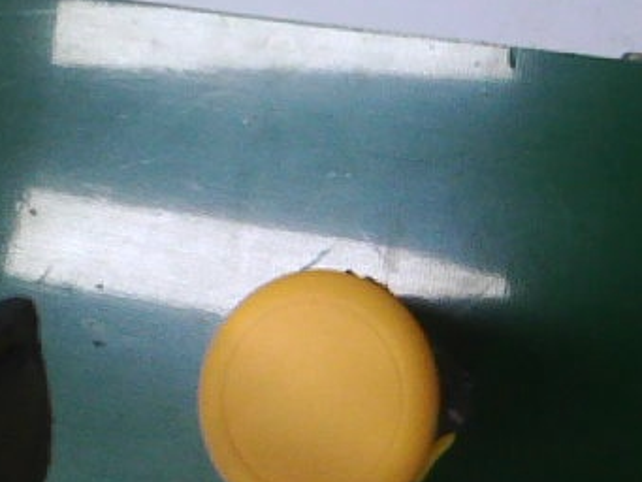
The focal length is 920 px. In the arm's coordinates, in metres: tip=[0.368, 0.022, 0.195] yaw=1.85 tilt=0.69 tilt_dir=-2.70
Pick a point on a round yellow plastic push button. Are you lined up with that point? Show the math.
Round yellow plastic push button: at (321, 396)
Going straight down, the gripper lands at: (385, 369)
Gap right in the picture ~ -0.009 m
Gap up in the picture ~ -0.004 m
Picture right, in the arm's axes = (cos(yaw), sin(yaw)) = (cos(1.85), sin(1.85)) = (-0.276, 0.961)
Picture up, in the arm's axes = (-sin(yaw), cos(yaw)) = (-0.961, -0.276)
Move = gap right * picture right + gap up * picture up = -0.009 * (-0.276, 0.961) + (-0.004) * (-0.961, -0.276) = (0.006, -0.008) m
Goal = tip + move = (0.368, 0.022) + (0.006, -0.008) = (0.374, 0.014) m
Distance to move = sqrt(0.006**2 + (-0.008)**2) = 0.010 m
Lined up (within 0.02 m)? 0.010 < 0.02, so yes
